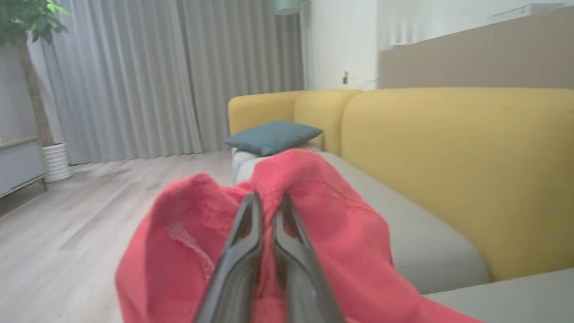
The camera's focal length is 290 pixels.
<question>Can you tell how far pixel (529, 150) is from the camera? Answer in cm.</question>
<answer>61.5 cm</answer>
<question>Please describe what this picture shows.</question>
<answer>A gripper holds a piece of red fabric in a living room that contains a yellow and grey sofa, a blue cushion, grey curtains and a potted plant.</answer>
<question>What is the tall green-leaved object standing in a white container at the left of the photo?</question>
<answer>A potted plant</answer>
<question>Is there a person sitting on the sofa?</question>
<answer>No, nobody is sitting on the sofa.</answer>
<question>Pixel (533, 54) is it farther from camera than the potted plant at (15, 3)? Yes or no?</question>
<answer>No</answer>
